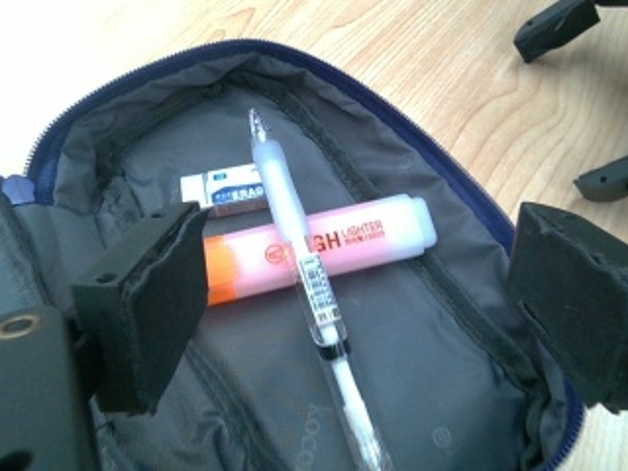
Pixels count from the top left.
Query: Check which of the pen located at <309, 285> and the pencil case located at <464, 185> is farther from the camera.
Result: The pencil case.
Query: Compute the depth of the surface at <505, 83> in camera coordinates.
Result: 24 cm.
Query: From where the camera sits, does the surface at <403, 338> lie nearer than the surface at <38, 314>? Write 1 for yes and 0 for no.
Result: 0
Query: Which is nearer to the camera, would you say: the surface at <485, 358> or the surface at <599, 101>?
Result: The surface at <485, 358>.
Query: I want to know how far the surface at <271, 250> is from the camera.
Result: 16 cm.
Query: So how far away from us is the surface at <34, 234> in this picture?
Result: 16 cm.
